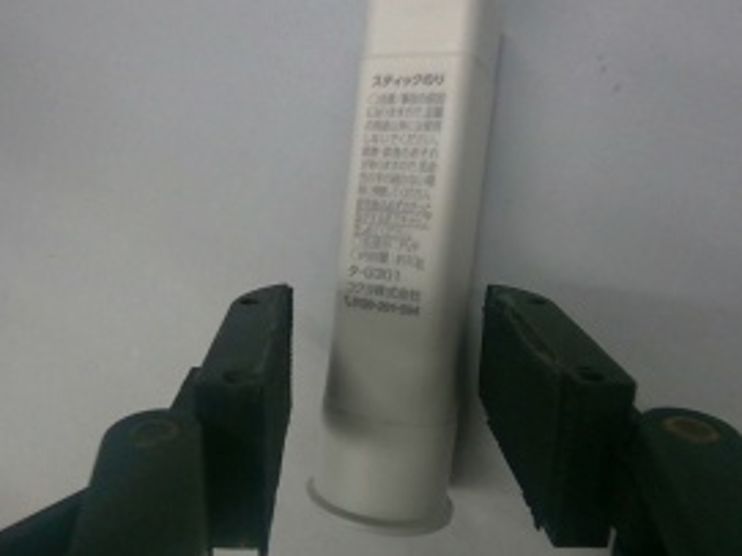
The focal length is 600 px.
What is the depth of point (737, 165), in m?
0.093
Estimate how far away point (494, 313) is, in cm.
8.5
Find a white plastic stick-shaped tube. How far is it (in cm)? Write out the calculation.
Position in the image: (379, 483)
Edges: (342, 248), (468, 260)
Apparent size = sqrt((468 - 342)^2 + (260 - 248)^2) = 127 px
Real size ≈ 1.9 cm
Distance = focal length * real size / apparent size = 600 * 1.9 / 127 = 9.0 cm
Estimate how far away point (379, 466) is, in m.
0.091
